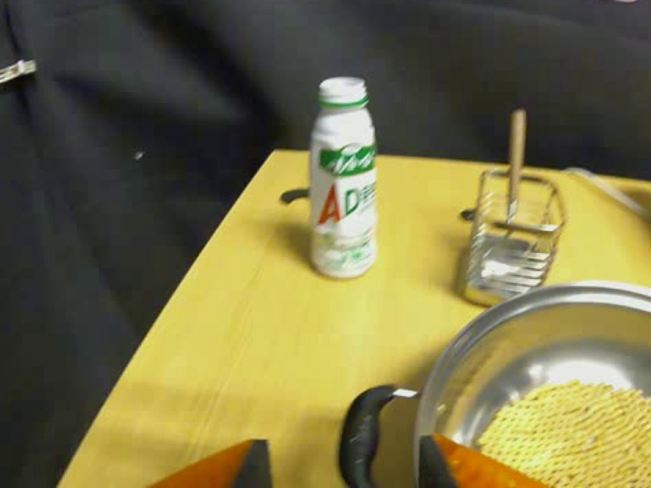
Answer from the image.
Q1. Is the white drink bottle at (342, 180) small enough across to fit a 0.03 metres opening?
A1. No

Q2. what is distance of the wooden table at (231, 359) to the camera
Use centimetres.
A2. Close to 31.4 centimetres.

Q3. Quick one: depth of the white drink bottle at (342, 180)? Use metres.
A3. I'd say 0.341 metres.

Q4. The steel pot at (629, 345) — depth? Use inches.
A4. About 10.9 inches.

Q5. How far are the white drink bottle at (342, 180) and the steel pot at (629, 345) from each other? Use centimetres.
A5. They're about 26.6 centimetres apart.

